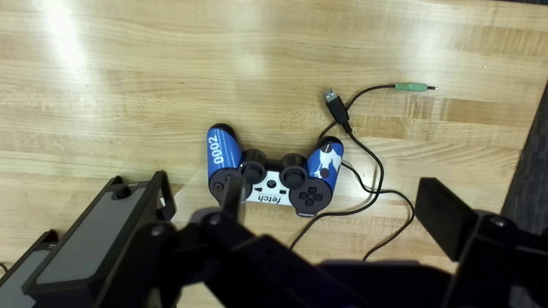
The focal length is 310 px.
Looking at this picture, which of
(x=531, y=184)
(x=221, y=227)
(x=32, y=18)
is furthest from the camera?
(x=531, y=184)

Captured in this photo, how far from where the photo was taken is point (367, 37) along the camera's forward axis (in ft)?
1.110

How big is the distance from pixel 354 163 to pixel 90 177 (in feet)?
1.056

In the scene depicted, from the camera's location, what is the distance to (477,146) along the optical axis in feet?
1.251

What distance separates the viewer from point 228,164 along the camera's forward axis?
0.330 meters

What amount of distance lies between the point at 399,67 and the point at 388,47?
2.6 centimetres

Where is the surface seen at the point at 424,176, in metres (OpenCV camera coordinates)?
(0.187, 0.027, 0.392)

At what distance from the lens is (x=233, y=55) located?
1.117 feet

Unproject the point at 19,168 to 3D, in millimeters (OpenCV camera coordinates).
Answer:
(-305, 17, 376)

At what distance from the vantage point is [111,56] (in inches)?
13.26

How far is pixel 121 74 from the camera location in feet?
1.126

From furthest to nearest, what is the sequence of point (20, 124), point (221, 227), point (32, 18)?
point (20, 124)
point (32, 18)
point (221, 227)

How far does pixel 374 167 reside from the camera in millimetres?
386

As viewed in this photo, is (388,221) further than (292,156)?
Yes

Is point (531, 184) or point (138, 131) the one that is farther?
point (531, 184)

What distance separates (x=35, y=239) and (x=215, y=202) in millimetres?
240

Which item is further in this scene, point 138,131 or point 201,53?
point 138,131

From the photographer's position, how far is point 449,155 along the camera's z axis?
0.384 meters

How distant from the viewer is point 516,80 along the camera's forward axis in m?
0.357

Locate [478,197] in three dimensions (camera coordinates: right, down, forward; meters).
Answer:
(0.263, 0.056, 0.404)

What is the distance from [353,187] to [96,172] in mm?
316

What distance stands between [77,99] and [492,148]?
0.489 m

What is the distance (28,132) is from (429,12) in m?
0.464
